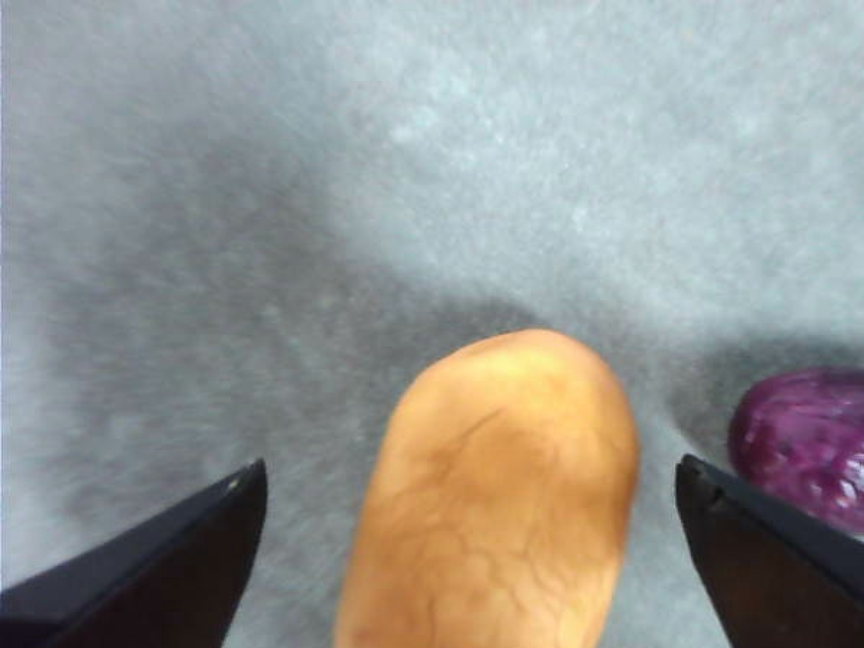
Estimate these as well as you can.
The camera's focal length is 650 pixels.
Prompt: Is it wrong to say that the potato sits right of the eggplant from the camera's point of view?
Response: yes

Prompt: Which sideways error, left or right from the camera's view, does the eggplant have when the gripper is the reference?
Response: right

